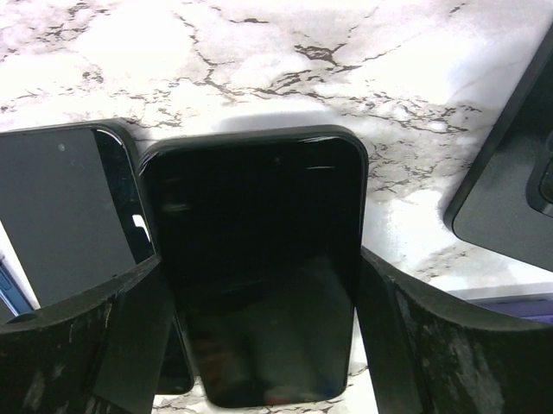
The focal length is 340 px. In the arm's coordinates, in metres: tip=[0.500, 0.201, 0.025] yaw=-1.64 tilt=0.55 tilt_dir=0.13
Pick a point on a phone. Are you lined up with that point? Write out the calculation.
Phone: pixel (257, 210)
Spot straight below the gripper: (264, 253)
Gap right in the image ≈ 0.000 m
Gap up in the image ≈ 0.026 m
Image right, in the arm's axes = (cos(yaw), sin(yaw)) = (cos(-1.64), sin(-1.64)) = (-0.069, -0.998)
Image up, in the arm's axes = (-sin(yaw), cos(yaw)) = (0.998, -0.069)
Move = gap right × image right + gap up × image up = 0.000 × (-0.069, -0.998) + 0.026 × (0.998, -0.069) = (0.026, -0.002) m
Target = tip + move = (0.500, 0.201) + (0.026, -0.002) = (0.526, 0.199) m
Distance to move = √(0.026² + (-0.002)²) = 0.026 m
Lined up (within 0.02 m)? 0.026 ≥ 0.02, so no
